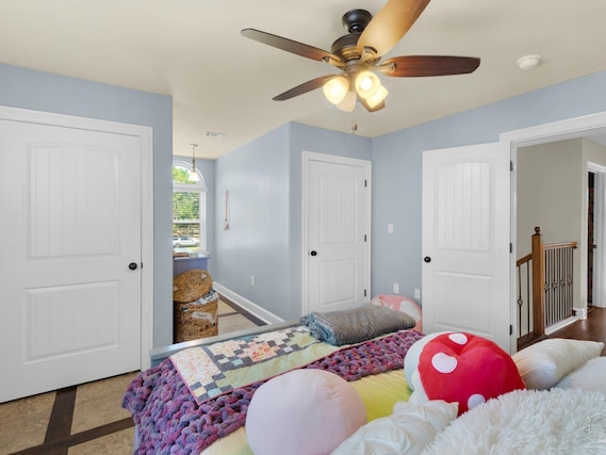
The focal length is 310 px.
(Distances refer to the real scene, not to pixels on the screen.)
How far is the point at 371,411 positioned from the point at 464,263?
92.1 inches

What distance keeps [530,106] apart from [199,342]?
10.3 ft

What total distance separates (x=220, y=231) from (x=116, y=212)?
3.06 meters

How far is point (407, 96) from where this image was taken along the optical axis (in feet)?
8.92

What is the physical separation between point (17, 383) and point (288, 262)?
2375 millimetres

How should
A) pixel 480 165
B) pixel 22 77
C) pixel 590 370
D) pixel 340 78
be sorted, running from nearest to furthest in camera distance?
pixel 590 370 → pixel 340 78 → pixel 22 77 → pixel 480 165

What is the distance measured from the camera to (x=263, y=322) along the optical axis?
3.95 m

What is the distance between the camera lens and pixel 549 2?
1.56 meters

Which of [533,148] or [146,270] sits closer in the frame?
[146,270]

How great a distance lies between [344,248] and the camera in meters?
3.87

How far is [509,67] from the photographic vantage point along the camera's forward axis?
221 cm

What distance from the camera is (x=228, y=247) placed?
5316 mm

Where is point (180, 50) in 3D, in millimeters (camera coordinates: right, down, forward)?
(-808, -1168, 2072)

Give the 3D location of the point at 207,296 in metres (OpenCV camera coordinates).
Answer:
(-0.98, 0.71, 3.22)

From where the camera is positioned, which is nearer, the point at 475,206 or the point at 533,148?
the point at 475,206

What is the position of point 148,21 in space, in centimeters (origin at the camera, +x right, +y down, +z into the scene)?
(-87, -116, 178)

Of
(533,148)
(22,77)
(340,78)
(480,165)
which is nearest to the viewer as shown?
(340,78)

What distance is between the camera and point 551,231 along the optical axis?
3.90 m

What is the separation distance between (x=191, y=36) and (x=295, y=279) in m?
2.45

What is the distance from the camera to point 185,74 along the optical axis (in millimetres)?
2396

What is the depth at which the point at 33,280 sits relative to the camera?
7.76 feet

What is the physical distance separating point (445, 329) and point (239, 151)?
3709 millimetres

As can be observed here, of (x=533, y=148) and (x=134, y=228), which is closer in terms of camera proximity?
(x=134, y=228)
